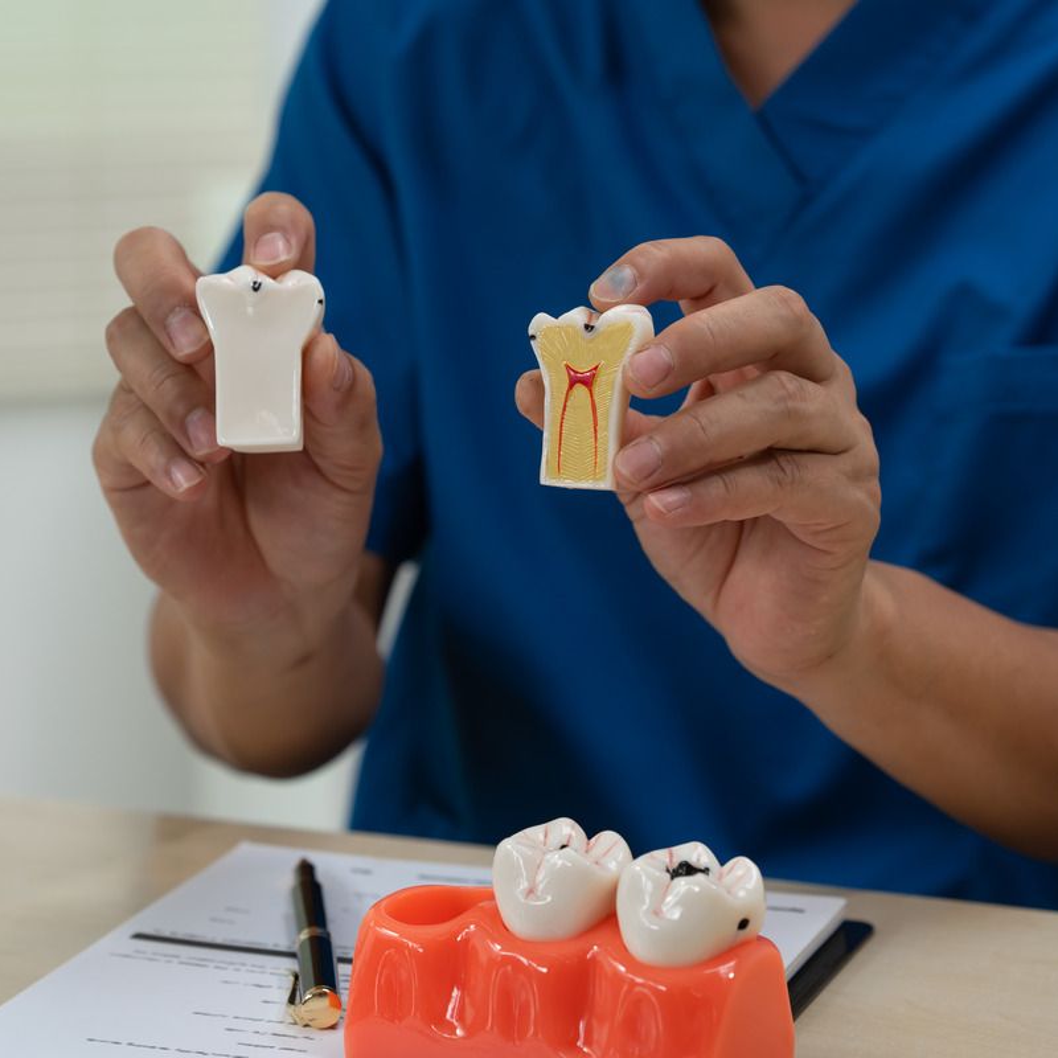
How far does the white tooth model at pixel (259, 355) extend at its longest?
4.6 cm

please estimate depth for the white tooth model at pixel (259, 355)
60.9 cm

